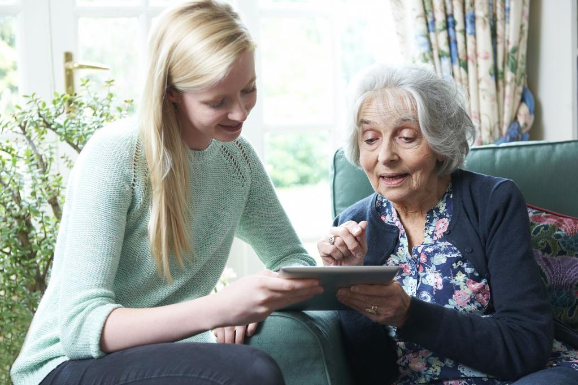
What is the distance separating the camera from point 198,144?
151cm

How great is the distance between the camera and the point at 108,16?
9.36 feet

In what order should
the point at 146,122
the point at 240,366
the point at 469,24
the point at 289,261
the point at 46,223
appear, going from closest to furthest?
the point at 240,366 < the point at 146,122 < the point at 289,261 < the point at 46,223 < the point at 469,24

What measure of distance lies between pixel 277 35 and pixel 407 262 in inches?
69.1

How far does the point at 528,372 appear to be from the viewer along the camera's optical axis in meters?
1.45

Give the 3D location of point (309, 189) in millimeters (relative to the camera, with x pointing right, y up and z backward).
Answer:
(120, 18, -3746)

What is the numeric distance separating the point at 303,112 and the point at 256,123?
34 centimetres

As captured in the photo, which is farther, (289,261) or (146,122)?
(289,261)

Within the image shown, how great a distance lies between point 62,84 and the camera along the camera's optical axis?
279 cm

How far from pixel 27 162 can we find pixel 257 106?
1.17 m

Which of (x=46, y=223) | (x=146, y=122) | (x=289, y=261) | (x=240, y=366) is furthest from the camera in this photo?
(x=46, y=223)

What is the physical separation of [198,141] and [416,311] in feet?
2.05

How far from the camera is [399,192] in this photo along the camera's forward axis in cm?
160

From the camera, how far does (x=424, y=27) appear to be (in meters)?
2.75

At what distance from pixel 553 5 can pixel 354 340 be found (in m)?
1.93

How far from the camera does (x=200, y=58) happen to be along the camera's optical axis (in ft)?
4.37

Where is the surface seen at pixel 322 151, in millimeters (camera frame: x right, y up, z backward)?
(167, 206, -3291)

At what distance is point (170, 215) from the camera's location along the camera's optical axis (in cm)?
139

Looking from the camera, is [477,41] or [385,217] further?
[477,41]

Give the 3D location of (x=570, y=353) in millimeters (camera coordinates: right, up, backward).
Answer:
(672, -384, -1565)

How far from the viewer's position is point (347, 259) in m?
1.57

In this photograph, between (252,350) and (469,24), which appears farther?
(469,24)

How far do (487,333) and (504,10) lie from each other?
1.85m
